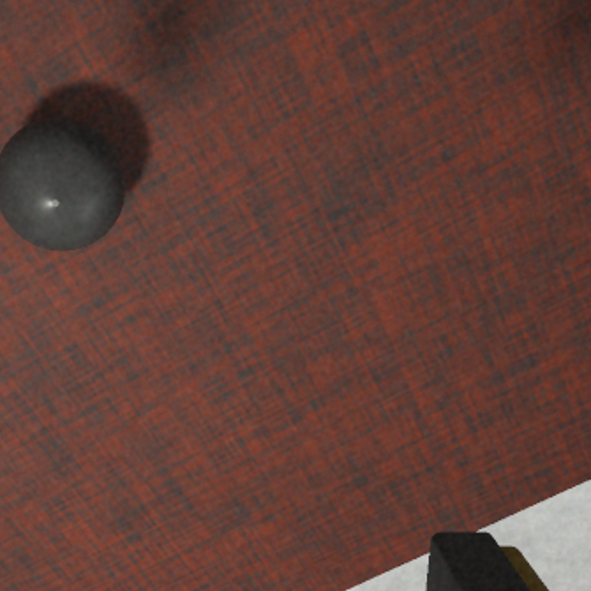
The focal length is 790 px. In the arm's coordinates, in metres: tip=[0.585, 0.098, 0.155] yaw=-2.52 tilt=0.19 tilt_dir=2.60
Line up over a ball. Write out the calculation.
Ball: at (59, 184)
Going straight down, the gripper lands at: (133, 233)
Gap right in the picture: about -0.020 m
Gap up in the picture: about 0.028 m
Picture right, in the arm's axes = (cos(yaw), sin(yaw)) = (cos(-2.52), sin(-2.52)) = (-0.813, -0.582)
Picture up, in the arm's axes = (-sin(yaw), cos(yaw)) = (0.582, -0.813)
Move = gap right * picture right + gap up * picture up = -0.020 * (-0.813, -0.582) + 0.028 * (0.582, -0.813) = (0.033, -0.011) m
Target = tip + move = (0.585, 0.098) + (0.033, -0.011) = (0.618, 0.087) m
Length of the move = sqrt(0.033^2 + (-0.011)^2) = 0.035 m
Lined up to begin with (within 0.02 m)? 0.035 >= 0.02, so no
